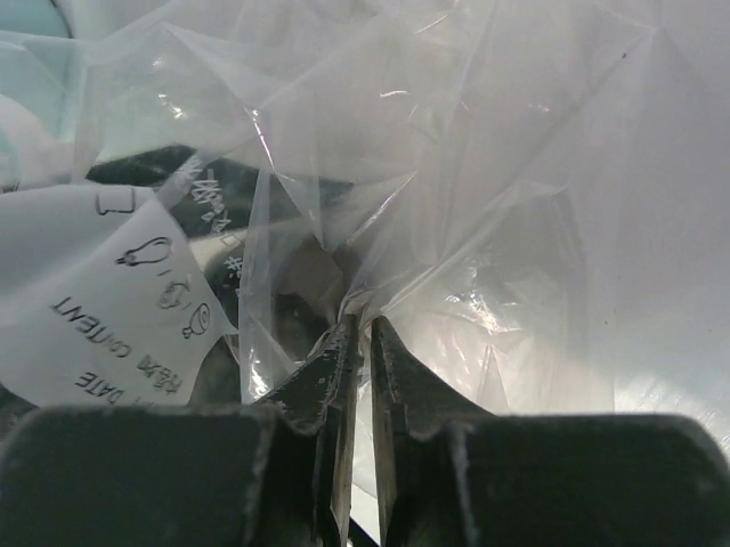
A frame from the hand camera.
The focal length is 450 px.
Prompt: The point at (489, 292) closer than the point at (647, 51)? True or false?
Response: False

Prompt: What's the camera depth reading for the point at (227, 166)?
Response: 16.6 cm

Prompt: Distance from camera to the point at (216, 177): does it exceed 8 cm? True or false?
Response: True

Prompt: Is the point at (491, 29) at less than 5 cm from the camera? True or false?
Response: False

